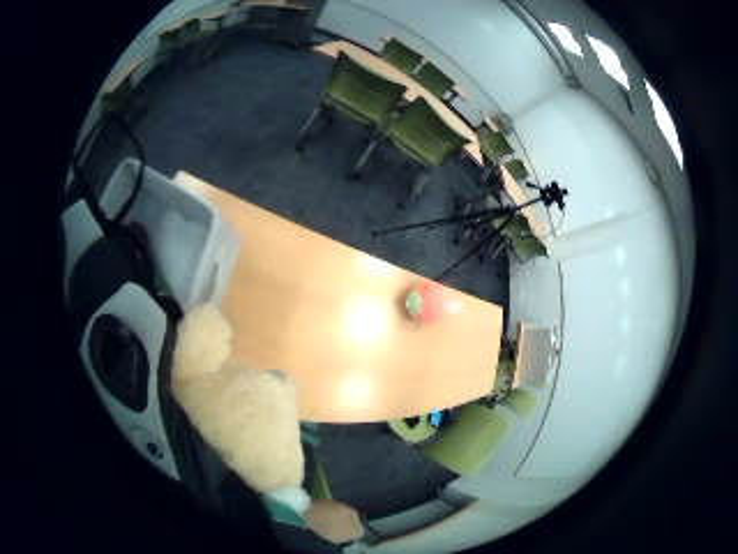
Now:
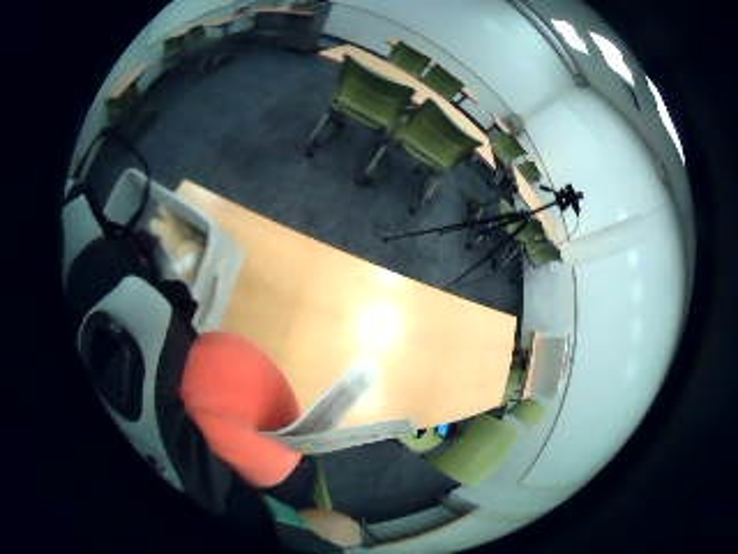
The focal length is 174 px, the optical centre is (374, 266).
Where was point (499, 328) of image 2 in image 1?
[487, 320]
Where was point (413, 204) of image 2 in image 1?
[402, 199]
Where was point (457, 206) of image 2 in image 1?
[445, 202]
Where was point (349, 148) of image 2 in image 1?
[339, 143]
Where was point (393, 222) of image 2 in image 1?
[382, 217]
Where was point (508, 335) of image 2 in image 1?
[496, 327]
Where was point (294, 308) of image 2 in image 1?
[292, 297]
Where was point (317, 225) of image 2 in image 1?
[307, 218]
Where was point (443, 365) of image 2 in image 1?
[435, 352]
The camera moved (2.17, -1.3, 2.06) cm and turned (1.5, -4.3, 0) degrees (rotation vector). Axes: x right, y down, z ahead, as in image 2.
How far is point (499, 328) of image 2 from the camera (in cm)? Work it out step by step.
In image 1: (487, 320)
Lens distortion: too large to triangulate
Estimated depth ≈ 62.9 cm
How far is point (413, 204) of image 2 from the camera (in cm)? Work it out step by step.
In image 1: (402, 199)
Lens distortion: small
Corrected for the turn = (402, 199) rotated by (-1.5, 4.3, 0) degrees = (415, 203)
Disparity in x = 415 − 413 = 2 px, too small to triangulate
Estimated depth ≈ 153.4 cm
